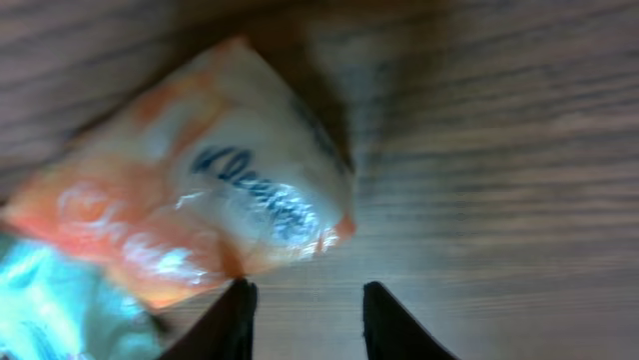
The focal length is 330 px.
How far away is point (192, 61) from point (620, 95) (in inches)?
4.04

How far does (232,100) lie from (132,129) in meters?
0.029

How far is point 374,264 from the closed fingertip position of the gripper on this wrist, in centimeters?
4.1

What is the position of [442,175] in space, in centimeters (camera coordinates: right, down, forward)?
(3.8, -0.1, 9.6)

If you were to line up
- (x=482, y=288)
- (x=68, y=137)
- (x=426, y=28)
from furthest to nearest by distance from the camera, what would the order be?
(x=482, y=288) > (x=68, y=137) > (x=426, y=28)

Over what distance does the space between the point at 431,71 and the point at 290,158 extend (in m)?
0.039

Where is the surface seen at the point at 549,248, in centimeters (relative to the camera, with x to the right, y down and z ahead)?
(8.4, 2.5, 11.5)

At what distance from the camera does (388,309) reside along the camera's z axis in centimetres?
7.4

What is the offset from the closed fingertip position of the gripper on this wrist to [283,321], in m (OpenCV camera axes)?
(-0.017, 0.038, 0.070)

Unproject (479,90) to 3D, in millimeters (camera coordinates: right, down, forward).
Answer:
(40, -21, 78)

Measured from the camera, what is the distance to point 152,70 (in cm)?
7.9

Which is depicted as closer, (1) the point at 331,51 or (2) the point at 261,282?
(1) the point at 331,51

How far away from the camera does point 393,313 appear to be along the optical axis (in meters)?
0.072

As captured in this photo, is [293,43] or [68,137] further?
[68,137]

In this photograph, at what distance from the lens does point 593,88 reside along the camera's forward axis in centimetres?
7.6

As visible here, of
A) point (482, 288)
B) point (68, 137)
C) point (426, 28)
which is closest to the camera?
point (426, 28)

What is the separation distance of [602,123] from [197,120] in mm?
101

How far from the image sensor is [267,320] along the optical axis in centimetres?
16.5

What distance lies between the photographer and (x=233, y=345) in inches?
2.52

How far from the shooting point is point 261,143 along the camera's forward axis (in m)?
0.075

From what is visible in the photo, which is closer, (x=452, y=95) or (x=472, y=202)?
(x=452, y=95)

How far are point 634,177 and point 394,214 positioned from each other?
2.70 inches

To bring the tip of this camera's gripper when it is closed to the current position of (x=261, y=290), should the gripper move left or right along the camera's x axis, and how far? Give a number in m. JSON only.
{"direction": "left", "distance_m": 0.025}

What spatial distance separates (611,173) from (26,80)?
162 millimetres

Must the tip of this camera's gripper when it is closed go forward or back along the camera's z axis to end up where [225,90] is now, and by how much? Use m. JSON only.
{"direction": "back", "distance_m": 0.021}

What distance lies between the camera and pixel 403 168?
0.095m

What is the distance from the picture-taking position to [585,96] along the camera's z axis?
78 mm
